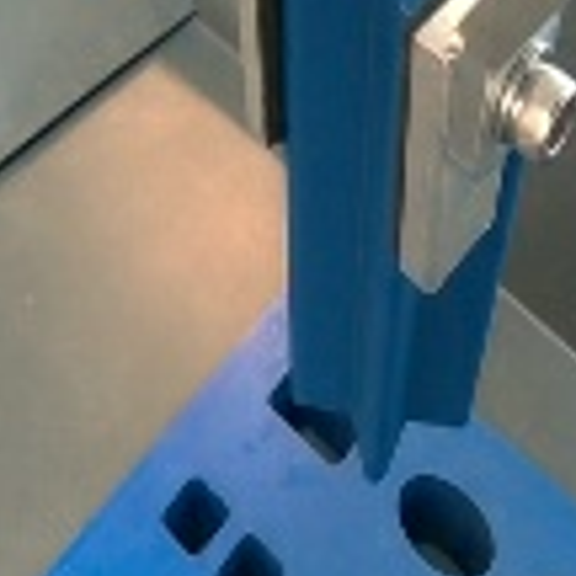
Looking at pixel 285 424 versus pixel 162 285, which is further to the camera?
pixel 162 285

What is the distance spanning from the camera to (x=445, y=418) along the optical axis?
0.182m

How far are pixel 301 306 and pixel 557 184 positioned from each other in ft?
0.943

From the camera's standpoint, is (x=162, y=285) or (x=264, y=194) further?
(x=264, y=194)

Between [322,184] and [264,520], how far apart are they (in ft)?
0.753

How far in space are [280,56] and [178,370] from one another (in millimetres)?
333

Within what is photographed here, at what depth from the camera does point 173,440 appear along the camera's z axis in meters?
0.382

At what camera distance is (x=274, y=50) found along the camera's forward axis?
0.463 ft

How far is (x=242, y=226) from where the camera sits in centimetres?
51.2

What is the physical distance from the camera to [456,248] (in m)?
0.133

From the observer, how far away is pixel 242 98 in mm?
566

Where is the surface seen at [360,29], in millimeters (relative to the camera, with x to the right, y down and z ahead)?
(11, -31, 132)

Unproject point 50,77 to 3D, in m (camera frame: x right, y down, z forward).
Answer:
(-0.155, -0.103, 0.557)

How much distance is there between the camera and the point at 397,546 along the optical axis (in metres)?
0.355

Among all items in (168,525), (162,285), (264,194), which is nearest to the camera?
(168,525)

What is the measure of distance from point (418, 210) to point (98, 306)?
0.381 meters

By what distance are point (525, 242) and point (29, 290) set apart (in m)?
0.285

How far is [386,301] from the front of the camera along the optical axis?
6.05 inches

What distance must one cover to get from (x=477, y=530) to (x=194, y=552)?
0.134 metres

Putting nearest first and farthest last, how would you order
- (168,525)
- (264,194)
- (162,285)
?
(168,525)
(162,285)
(264,194)

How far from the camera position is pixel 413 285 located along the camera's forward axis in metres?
0.153

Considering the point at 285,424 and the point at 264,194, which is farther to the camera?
the point at 264,194

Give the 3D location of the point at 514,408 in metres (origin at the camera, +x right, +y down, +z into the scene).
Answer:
(0.123, 0.049, 0.445)
